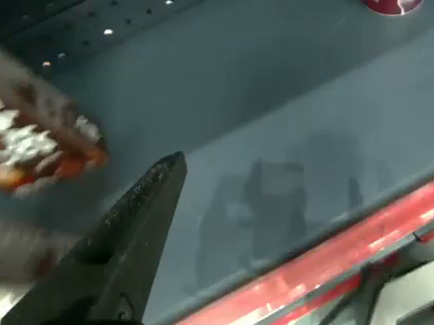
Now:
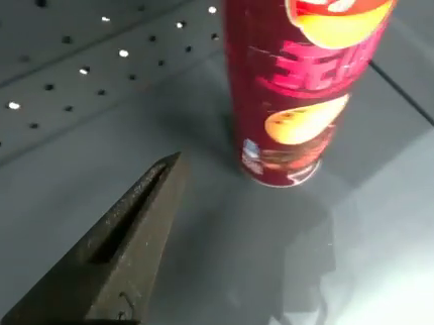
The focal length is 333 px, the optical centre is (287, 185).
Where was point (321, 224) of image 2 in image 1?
[419, 46]
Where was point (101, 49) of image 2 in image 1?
out of view
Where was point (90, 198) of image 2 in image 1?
[264, 21]
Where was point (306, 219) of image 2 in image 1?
[408, 42]
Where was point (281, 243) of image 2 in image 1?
[388, 55]
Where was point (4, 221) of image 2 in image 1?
[216, 31]
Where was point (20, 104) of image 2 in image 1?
out of view
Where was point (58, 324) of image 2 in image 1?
on the gripper
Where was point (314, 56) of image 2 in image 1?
out of view
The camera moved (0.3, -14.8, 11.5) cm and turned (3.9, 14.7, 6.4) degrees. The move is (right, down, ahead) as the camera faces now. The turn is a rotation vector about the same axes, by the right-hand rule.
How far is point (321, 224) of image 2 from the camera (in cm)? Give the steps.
In image 1: (419, 46)
Lens distortion: small
With the camera's turn undone = (419, 46) rotated by (-3.9, -14.7, -6.4) degrees = (312, 71)
Disparity in y = 71 − 224 = -153 px
Pixels from centre = 71 − 185 = -114 px
Depth = (focal length × move down − pixels from centre × move ahead) ÷ disparity = (333 × (-14.8) − (-114) × 11.5) ÷ (-153) = (-4928.4 − (-1311)) ÷ (-153) = -3617.4 ÷ (-153) = 23.6 cm
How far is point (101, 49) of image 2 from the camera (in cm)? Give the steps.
In image 1: out of view, so can't triangulate
Depth by eye ≈ 21.1 cm
